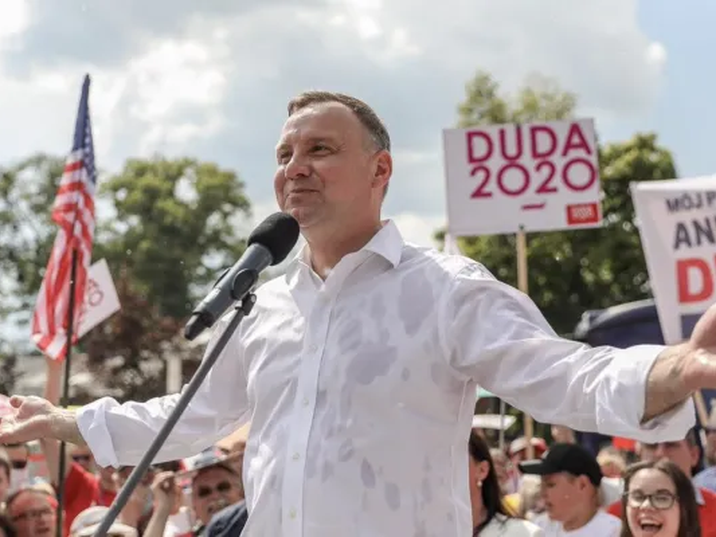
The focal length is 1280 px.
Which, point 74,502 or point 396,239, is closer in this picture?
point 396,239

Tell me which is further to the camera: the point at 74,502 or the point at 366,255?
the point at 74,502

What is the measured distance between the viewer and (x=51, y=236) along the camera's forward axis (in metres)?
57.4

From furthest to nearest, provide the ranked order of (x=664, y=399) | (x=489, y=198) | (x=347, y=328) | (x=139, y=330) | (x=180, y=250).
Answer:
(x=180, y=250)
(x=139, y=330)
(x=489, y=198)
(x=347, y=328)
(x=664, y=399)

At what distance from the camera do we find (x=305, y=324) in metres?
3.01

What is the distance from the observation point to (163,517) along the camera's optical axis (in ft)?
22.2

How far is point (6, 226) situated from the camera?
57058mm

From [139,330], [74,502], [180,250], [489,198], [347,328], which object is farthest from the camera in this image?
[180,250]

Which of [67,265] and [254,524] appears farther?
[67,265]

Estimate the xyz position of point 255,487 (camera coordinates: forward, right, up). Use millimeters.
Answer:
(2961, -236, -507)

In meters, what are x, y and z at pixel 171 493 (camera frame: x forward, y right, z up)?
(6.90, -1.01, -1.21)

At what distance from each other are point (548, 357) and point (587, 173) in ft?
25.3

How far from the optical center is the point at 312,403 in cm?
287

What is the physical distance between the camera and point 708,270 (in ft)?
30.7

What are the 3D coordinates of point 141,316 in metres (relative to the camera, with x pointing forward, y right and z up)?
(42.21, -7.13, -1.57)

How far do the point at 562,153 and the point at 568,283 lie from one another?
29743 millimetres

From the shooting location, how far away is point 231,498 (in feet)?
21.4

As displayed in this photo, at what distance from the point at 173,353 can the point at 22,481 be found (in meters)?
34.2

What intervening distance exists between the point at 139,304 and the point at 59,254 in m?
33.5

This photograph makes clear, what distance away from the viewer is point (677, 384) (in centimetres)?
221

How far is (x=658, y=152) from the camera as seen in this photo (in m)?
40.5

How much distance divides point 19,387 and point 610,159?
23030mm

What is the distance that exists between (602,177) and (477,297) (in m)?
39.0
